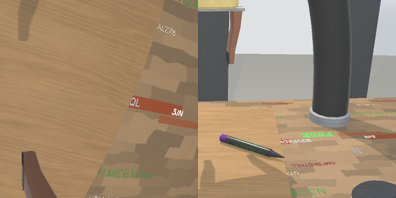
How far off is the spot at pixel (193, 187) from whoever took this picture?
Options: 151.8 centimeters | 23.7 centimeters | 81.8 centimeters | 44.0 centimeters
44.0 centimeters
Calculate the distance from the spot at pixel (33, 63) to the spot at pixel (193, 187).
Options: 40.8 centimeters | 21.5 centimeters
40.8 centimeters
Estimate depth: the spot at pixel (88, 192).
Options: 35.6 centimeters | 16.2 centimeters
35.6 centimeters
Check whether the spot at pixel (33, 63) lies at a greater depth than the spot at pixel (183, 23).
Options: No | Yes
No
